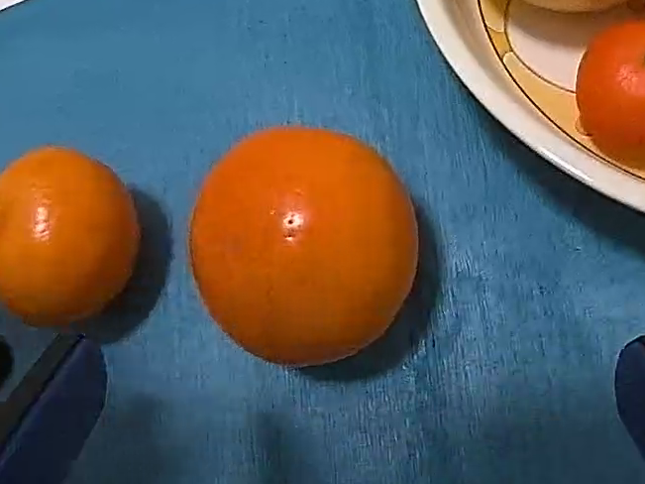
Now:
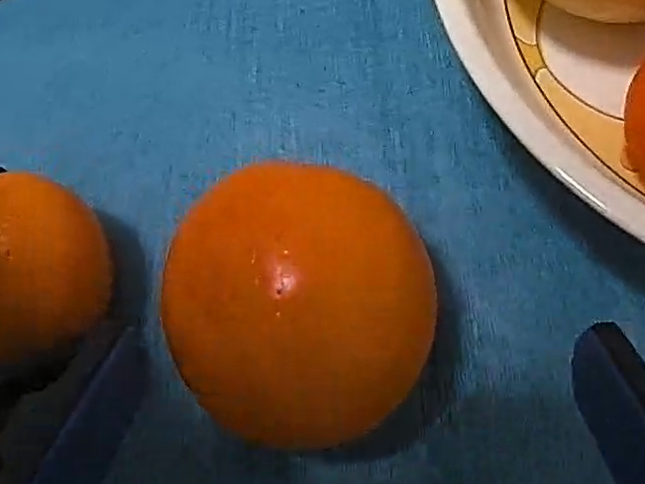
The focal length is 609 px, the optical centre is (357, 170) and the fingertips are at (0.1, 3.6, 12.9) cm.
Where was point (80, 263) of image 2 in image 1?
[112, 226]
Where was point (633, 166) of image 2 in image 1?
[586, 131]
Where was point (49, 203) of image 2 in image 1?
[84, 172]
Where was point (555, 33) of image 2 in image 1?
[520, 21]
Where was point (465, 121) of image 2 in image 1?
[444, 97]
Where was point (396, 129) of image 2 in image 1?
[386, 106]
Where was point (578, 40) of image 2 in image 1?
[540, 26]
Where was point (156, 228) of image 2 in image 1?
[179, 195]
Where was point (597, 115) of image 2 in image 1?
[554, 89]
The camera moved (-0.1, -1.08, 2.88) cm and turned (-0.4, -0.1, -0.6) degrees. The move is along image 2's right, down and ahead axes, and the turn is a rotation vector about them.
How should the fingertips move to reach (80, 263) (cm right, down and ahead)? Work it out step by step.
Match in image 1: (112, 226)
Lens distortion: too large to triangulate
Depth ≈ 14.3 cm
Right of the camera ≈ -7.1 cm
Down from the camera ≈ 2.4 cm
Offset = (right, down, depth) − fingertips = (-7.1, 2.4, 14.3) − (0.1, 3.6, 12.9) = (-7.2, -1.2, 1.4) cm
Between the fingers? no
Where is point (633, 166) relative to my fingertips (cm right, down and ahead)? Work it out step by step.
Match in image 1: (586, 131)
Lens distortion: too large to triangulate
Depth ≈ 13.4 cm
Right of the camera ≈ 6.6 cm
Down from the camera ≈ -0.1 cm
Offset = (right, down, depth) − fingertips = (6.6, -0.1, 13.4) − (0.1, 3.6, 12.9) = (6.5, -3.7, 0.5) cm
Between the fingers? no
